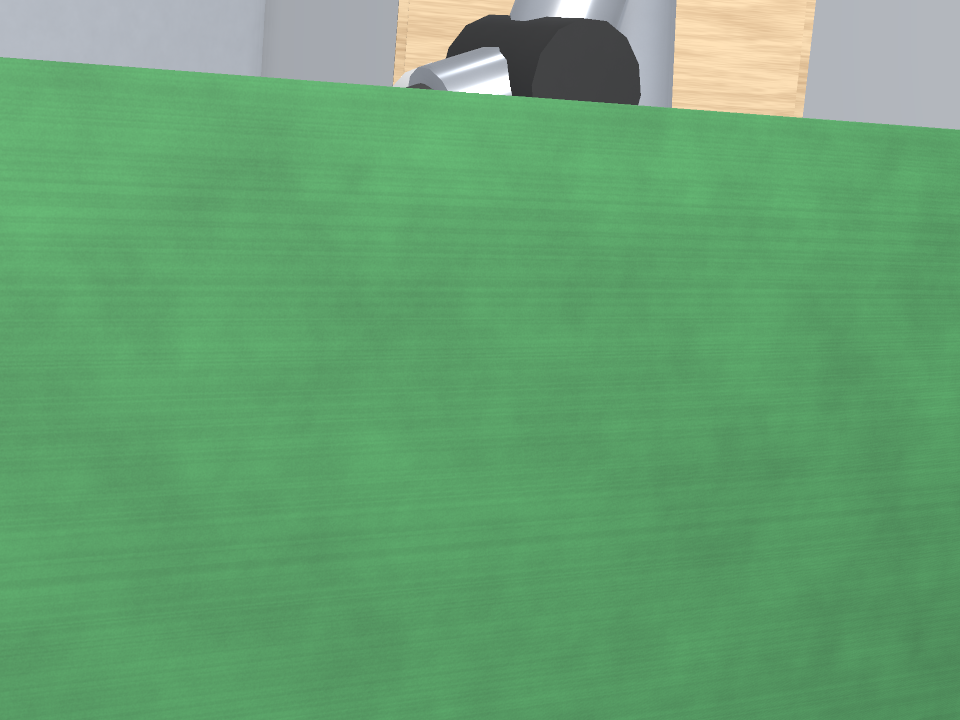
### For this image, is the point at (224, 567) less than 50 inches away from the camera?
A: Yes B: No
A

### Give the depth of the point at (507, 0) relative to the camera.
A: 54.2 inches B: 20.9 inches C: 33.7 inches
A

### What is the depth value of the point at (847, 9)?
A: 109.2 inches B: 180.7 inches C: 66.0 inches D: 39.9 inches
B

### Please tell me the depth of the point at (91, 171) as seen from the camera.
A: 22.3 inches B: 10.7 inches C: 46.8 inches
A

### How much distance separates the camera from the point at (838, 242)?
A: 29.4 inches B: 63.5 inches C: 6.3 inches D: 13.6 inches
A

